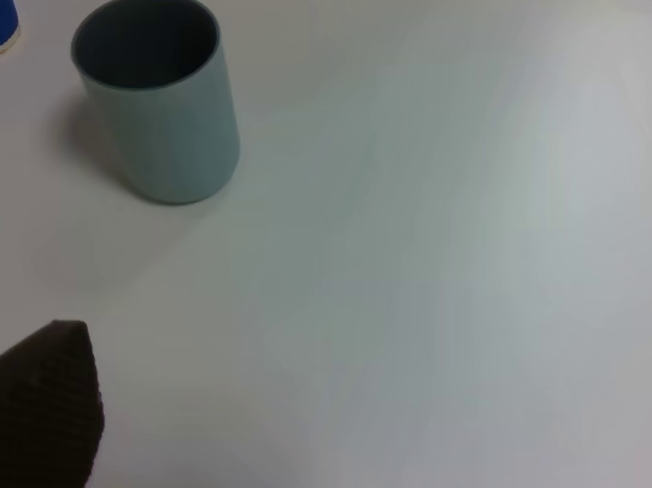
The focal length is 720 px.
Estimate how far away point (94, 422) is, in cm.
11.8
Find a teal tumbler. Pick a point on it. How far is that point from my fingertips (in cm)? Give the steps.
Where the fingertips would meet: at (411, 389), depth: about 12.0 cm
Teal tumbler: at (163, 96), depth: about 31.3 cm
Forward = object depth - fingertip depth = 31.3 - 12.0 = 19.3 cm
Right of the fingertips: about -9.9 cm
Down from the fingertips: about -7.6 cm
Total distance = sqrt(forward^2 + right^2 + down^2) = sqrt(19.3^2 + (-9.9)^2 + (-7.6)^2) = 23.0 cm
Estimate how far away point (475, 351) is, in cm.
34.7
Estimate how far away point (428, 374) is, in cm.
33.9
